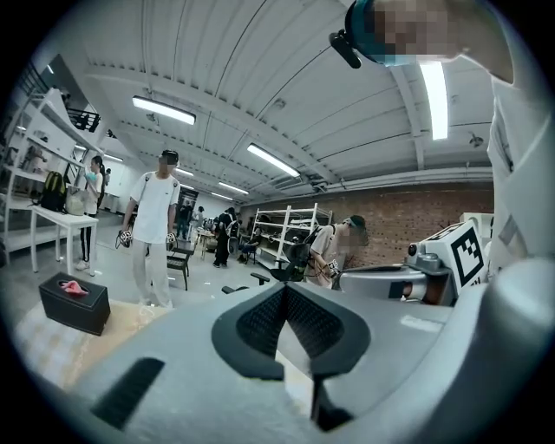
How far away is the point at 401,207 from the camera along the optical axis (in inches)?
77.65

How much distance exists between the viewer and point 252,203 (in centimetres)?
513.7

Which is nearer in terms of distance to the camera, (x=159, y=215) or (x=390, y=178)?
(x=159, y=215)

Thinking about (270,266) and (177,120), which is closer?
(177,120)

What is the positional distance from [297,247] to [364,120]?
1988 millimetres

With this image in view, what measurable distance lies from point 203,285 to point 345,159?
359.3 centimetres

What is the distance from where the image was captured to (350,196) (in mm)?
2884

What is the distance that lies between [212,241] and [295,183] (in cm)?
328.9

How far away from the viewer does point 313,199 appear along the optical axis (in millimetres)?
3800

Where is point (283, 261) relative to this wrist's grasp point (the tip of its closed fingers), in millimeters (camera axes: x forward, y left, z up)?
(2798, -56, -892)

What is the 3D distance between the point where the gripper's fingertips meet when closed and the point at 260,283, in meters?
1.518

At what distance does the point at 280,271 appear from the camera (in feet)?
8.040

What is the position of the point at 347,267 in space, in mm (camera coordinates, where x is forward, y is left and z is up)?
(2561, -1441, -1026)

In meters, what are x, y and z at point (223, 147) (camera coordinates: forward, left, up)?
(2.918, 1.438, 1.824)

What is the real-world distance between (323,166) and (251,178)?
2.466m

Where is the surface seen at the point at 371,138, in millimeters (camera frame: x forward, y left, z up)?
(1681, -1486, 1335)

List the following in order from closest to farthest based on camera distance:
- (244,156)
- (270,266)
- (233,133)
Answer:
(233,133)
(244,156)
(270,266)

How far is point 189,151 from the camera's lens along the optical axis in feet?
9.504

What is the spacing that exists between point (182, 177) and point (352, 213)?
6.145 m

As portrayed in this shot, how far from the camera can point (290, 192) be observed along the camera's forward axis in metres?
4.322

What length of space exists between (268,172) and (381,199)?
10.131 feet

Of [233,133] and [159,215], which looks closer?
[159,215]

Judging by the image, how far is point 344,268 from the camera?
2603 millimetres

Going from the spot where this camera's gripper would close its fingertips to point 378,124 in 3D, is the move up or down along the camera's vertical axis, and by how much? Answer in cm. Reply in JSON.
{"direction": "up", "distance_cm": 144.1}

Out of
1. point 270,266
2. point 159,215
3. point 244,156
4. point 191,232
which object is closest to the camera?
point 159,215

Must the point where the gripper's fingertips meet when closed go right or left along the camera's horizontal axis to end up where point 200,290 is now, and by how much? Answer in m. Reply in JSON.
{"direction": "left", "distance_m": 1.230}

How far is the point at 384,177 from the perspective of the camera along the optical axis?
6.538 ft
